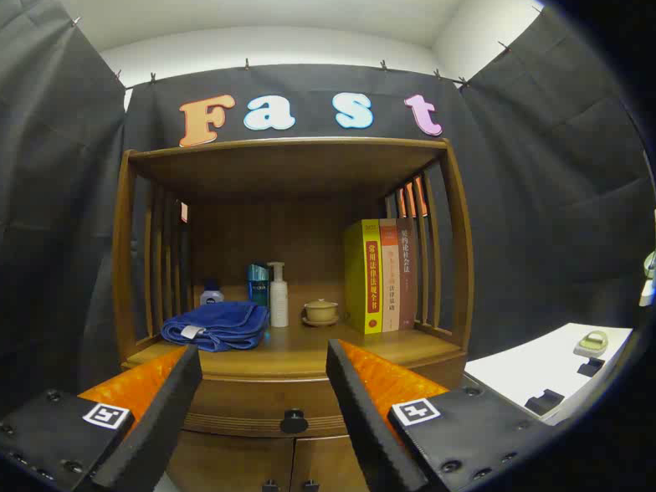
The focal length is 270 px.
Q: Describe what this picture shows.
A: An open gripper with orange pads faces a wooden cabinet holding a folded blue cloth, bottles, a small lidded pot and thick books, with colorful letters spelling "Fast" on the dark cloth above.
Q: Which is farther out, the folded blue towel at x=216, y=326 or point x=465, y=97?
A: point x=465, y=97
Q: which is nearer, the spot at x=299, y=342 or the lidded cup at x=320, y=310
A: the spot at x=299, y=342
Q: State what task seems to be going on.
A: A two-fingered gripper is held open facing a wooden cabinet, perhaps about to handle something on its shelf.
Q: camera-to-white pump bottle at x=279, y=295 minus camera-to-dark round knob at x=294, y=421, in m?
A: around 0.353 m
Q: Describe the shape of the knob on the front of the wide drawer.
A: Roughly round
